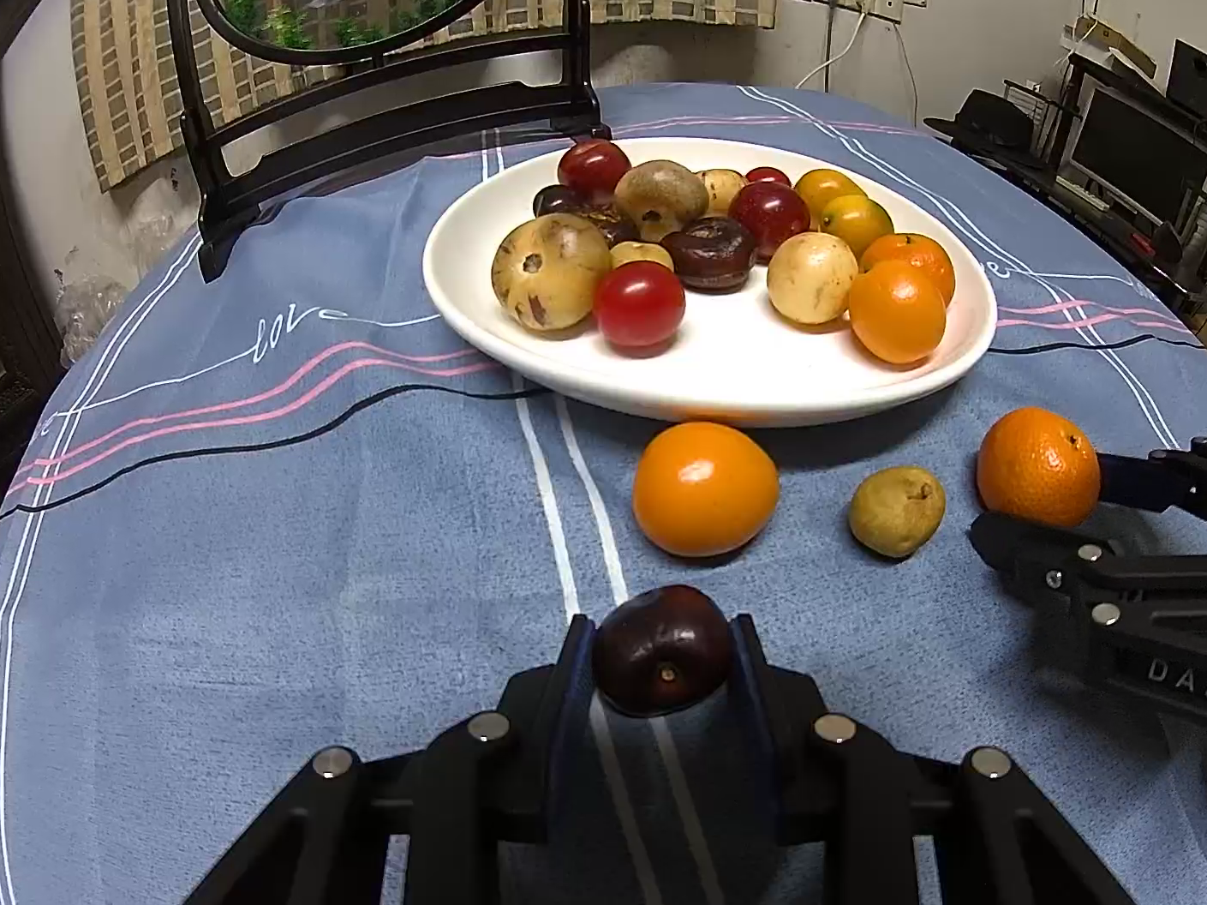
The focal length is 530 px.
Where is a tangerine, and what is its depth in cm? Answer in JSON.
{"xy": [703, 494], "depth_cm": 12.6}
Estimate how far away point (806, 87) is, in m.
0.889
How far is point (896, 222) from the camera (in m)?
0.245
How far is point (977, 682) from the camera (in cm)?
11.9
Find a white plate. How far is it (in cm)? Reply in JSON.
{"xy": [737, 366], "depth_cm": 18.6}
